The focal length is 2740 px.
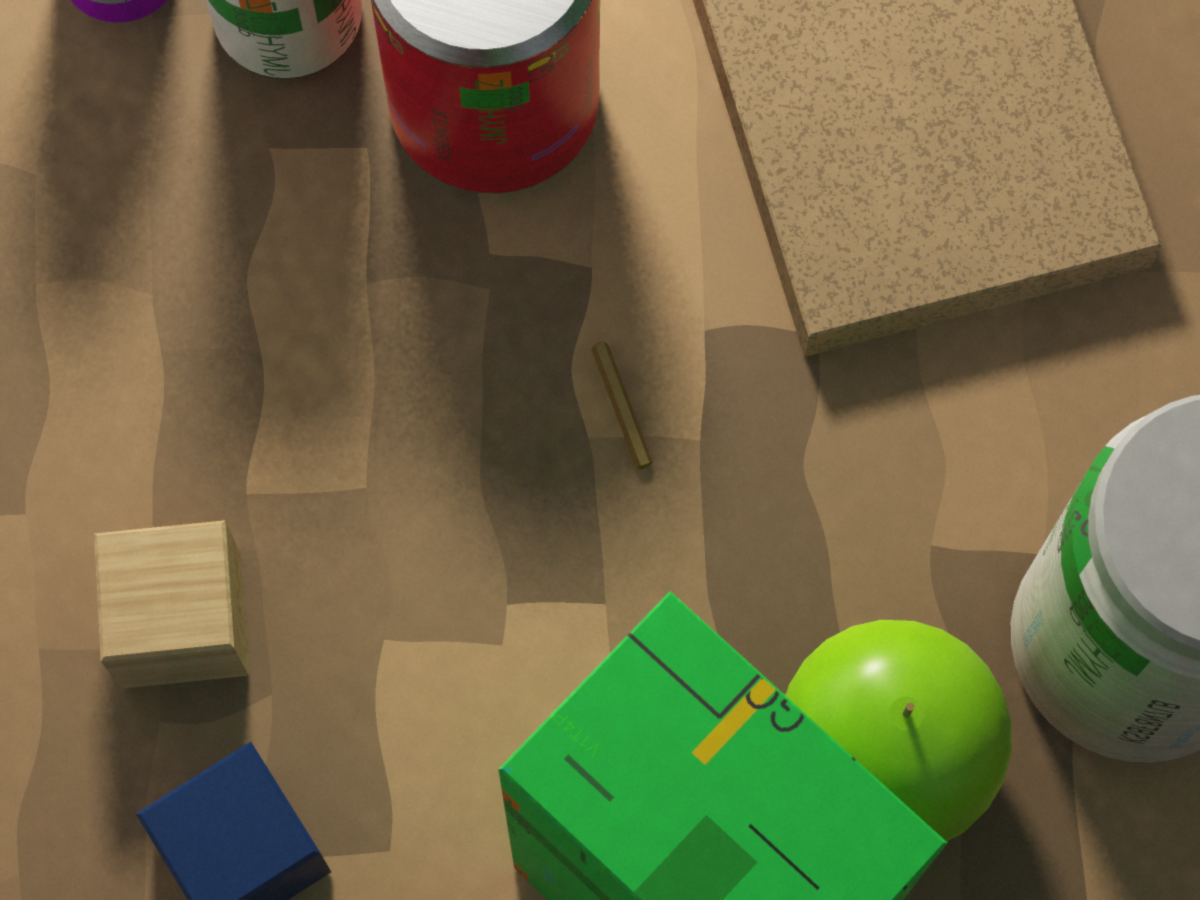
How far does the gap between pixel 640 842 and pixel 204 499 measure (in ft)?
0.870

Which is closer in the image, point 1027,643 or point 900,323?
point 1027,643

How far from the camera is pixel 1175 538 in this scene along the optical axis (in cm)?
76.7

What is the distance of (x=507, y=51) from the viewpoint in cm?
85.1

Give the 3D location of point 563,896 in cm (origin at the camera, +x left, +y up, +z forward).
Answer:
(1.1, -13.6, 83.7)

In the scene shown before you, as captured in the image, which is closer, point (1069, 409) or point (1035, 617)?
point (1035, 617)

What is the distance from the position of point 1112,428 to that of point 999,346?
0.155 feet

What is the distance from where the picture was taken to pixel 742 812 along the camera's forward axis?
717mm

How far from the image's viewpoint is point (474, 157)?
92.1 centimetres

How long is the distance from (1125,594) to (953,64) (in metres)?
0.254

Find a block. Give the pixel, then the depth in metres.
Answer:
(234, 834), 0.845 metres

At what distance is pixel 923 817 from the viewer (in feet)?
2.739

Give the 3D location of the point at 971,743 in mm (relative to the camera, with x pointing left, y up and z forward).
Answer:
(-113, -89, 834)

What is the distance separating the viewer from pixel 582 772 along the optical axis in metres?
0.720

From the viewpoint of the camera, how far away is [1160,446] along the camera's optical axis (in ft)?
2.543

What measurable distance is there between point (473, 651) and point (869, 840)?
8.80 inches

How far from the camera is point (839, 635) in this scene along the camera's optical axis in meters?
0.860

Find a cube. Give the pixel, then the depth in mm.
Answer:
[170,604], 866 mm
